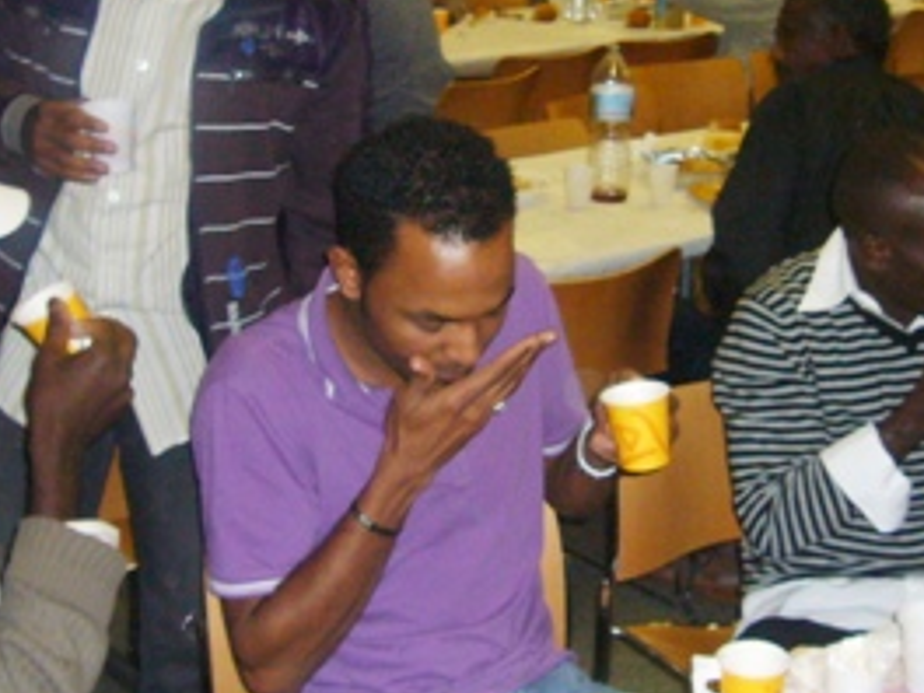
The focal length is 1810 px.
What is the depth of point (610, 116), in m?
3.595
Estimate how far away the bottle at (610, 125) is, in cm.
363.9
